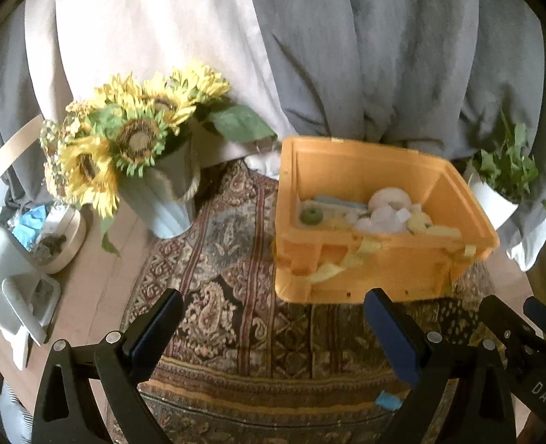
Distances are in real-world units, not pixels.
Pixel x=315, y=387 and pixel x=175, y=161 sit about 34.7 centimeters from each other.
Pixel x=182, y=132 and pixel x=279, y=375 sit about 34.6 centimeters from each other.
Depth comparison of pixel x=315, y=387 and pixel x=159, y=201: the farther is pixel x=159, y=201.
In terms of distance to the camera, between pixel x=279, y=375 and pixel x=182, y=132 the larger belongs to pixel x=182, y=132.
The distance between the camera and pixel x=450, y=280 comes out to 25.0 centimeters.
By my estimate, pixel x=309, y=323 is 28.6 centimeters from the camera.
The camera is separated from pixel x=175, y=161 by 27.4 centimeters.
